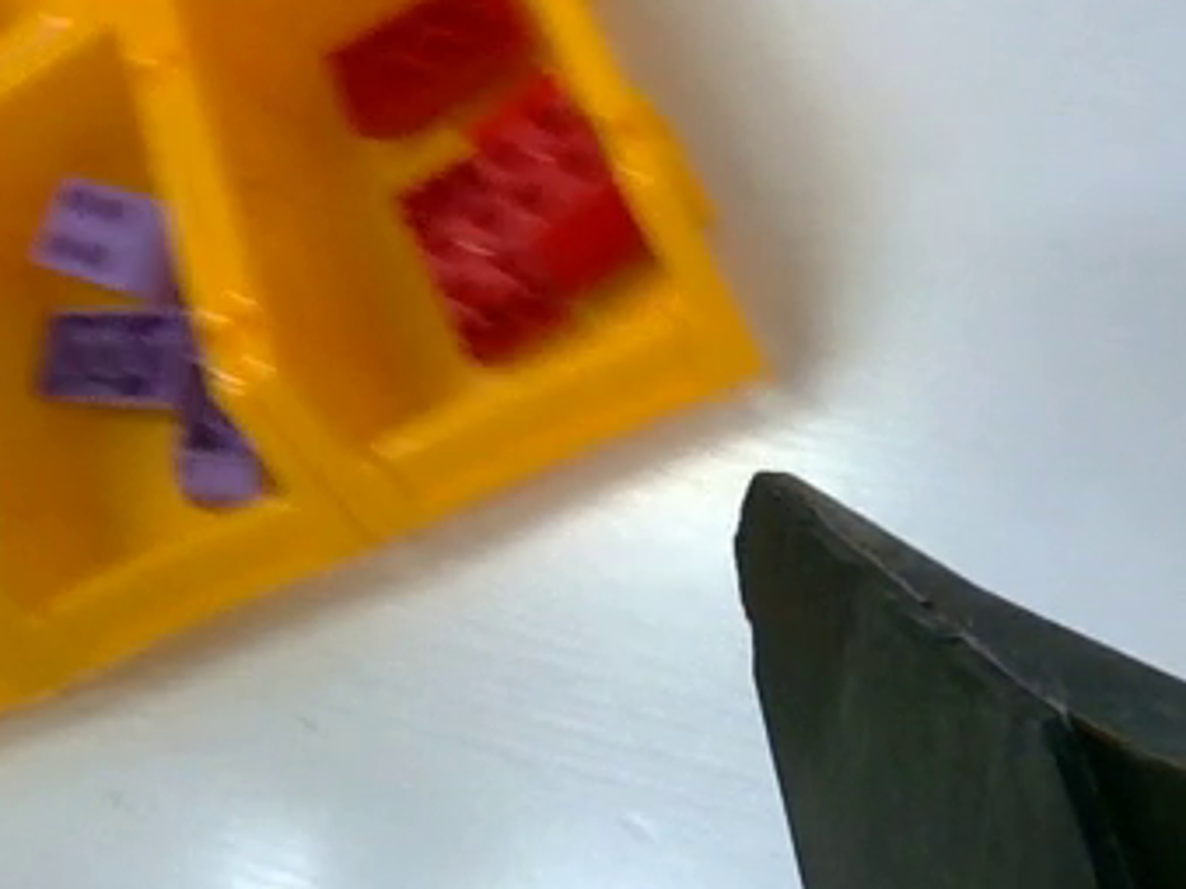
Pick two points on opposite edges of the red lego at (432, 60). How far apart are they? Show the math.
Real span ≈ 3.5 cm
Endpoints: (403, 10), (458, 103)
Apparent span = sqrt((458 - 403)^2 + (103 - 10)^2) = 108 px
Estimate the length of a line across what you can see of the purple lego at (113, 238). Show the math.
Real span ≈ 3.2 cm
Endpoints: (98, 284), (129, 191)
Apparent span = sqrt((129 - 98)^2 + (284 - 191)^2) = 98 px
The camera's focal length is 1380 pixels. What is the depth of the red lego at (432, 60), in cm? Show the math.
Distance from the camera = focal length * real span / apparent span = 1380 * 3.5 / 108 = 44.7 cm
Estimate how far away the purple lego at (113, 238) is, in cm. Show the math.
Distance from the camera = focal length * real span / apparent span = 1380 * 3.2 / 98 = 45.1 cm
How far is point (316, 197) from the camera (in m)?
0.43
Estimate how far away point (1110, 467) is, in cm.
33.3
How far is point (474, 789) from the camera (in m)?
0.39
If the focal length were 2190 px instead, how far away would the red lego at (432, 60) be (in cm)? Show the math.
Distance from the camera = focal length * real span / apparent span = 2190 * 3.5 / 108 = 71.0 cm
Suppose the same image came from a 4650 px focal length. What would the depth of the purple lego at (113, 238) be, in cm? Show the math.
Distance from the camera = focal length * real span / apparent span = 4650 * 3.2 / 98 = 151.8 cm
